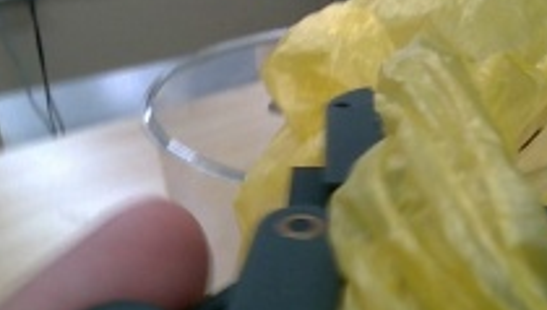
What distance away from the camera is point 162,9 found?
1727 millimetres

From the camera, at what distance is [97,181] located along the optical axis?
0.480 meters

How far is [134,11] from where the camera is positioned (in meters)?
1.688

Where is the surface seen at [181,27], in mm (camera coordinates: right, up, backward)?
(-285, 401, -1780)

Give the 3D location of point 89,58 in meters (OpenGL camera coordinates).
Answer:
(-0.522, 0.280, -1.669)

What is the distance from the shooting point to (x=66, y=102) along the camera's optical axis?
2471 mm

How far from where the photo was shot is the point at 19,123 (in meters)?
2.044

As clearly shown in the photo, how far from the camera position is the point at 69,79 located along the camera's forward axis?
166.6 cm

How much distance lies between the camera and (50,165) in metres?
0.511

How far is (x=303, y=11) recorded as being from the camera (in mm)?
2005

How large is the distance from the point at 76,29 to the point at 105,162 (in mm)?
1239

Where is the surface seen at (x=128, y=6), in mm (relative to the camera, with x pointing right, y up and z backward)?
(-418, 436, -1672)

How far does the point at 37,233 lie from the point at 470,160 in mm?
396

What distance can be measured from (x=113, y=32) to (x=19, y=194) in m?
1.293

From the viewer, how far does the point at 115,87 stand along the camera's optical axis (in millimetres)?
2591
